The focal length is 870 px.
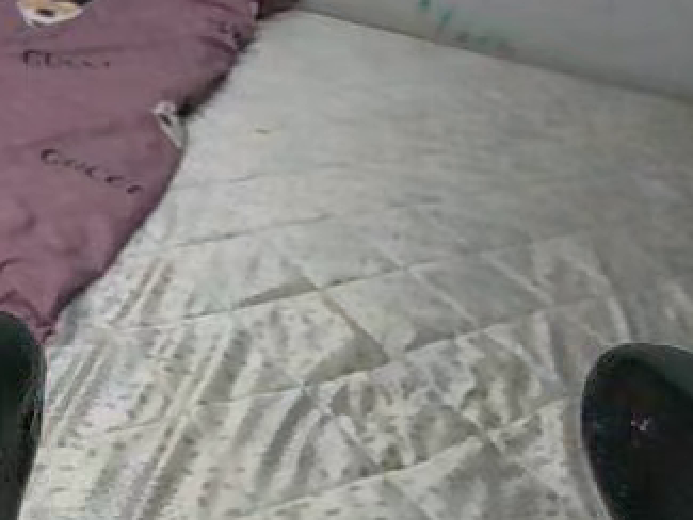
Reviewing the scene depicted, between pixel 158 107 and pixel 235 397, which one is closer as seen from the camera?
pixel 235 397

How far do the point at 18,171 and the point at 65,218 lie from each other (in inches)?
3.28

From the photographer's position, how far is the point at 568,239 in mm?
910

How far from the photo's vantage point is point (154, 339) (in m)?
0.622

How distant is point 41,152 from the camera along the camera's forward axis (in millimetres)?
770

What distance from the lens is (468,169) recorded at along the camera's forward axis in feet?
3.294

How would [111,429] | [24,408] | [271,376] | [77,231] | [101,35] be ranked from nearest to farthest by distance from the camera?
[24,408] → [111,429] → [271,376] → [77,231] → [101,35]

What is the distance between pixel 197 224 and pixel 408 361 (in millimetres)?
235

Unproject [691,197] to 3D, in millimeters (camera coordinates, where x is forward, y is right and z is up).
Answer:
(1079, 410, 74)

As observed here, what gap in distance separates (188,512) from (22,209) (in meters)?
0.321

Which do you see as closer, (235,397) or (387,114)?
(235,397)

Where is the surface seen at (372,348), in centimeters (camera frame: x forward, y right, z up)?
(67.4, 1.9, -6.9)

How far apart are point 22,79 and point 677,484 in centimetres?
91.1

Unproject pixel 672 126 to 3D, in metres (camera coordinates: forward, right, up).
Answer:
(1.283, 0.460, 0.188)

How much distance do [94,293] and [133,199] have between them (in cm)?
13.1

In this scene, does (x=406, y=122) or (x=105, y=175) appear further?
(x=406, y=122)

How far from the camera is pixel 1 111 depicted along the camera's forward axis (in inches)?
32.32

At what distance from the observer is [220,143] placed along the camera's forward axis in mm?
917

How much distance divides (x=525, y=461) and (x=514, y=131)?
617 mm

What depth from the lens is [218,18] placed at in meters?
1.147

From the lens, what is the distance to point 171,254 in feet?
2.368

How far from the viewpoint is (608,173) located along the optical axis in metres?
1.085

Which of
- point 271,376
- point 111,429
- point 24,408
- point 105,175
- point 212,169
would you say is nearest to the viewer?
point 24,408
